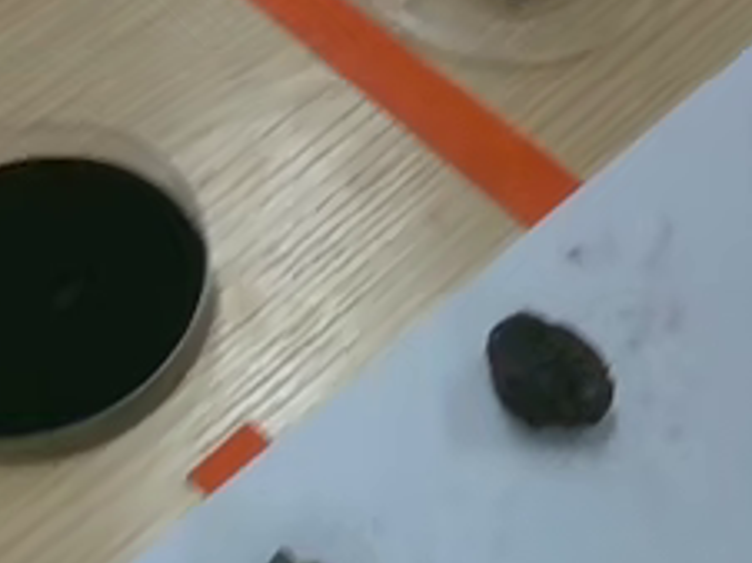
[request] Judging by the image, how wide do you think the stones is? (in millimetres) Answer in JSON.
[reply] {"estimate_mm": 26}
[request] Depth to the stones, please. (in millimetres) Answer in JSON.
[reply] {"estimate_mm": 280}
